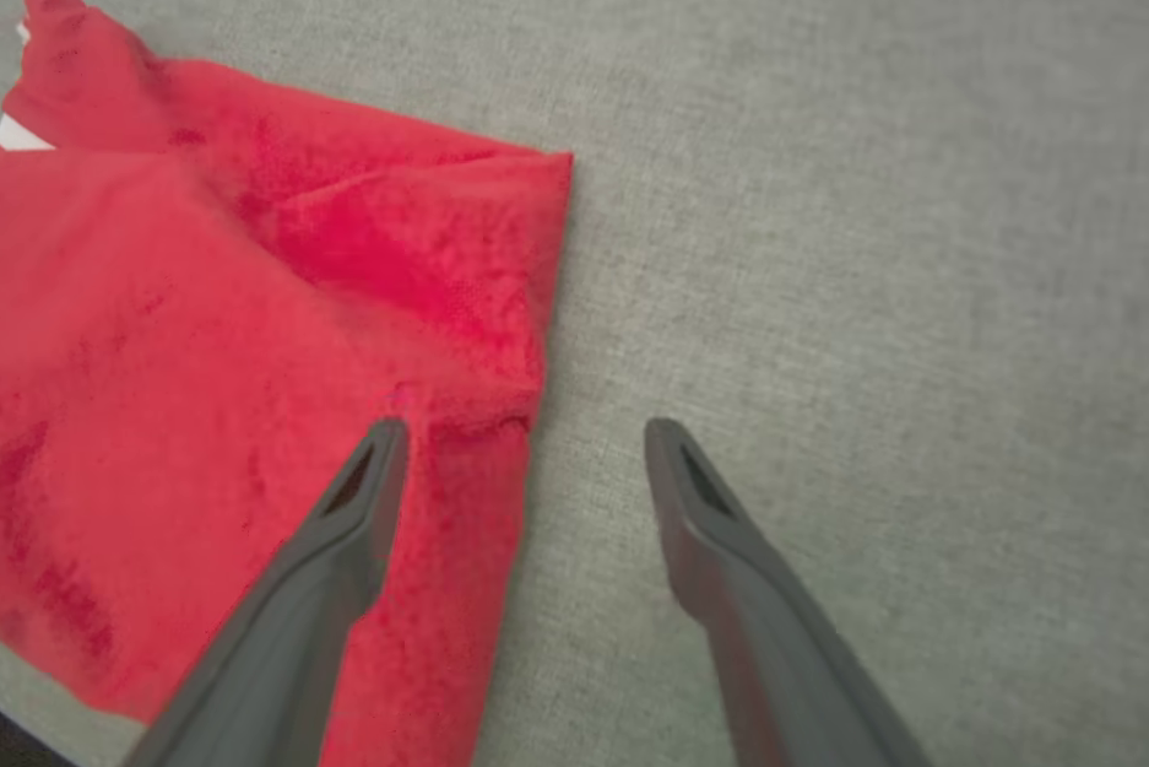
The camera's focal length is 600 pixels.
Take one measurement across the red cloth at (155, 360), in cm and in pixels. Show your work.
Actual size ≈ 17.6 cm
Endpoints: (73, 690), (228, 68)
Apparent size = √((228 − 73)² + (690 − 68)²) = 641 px
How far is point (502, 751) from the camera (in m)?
0.141
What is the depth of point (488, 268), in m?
0.149
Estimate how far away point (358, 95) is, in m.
0.185
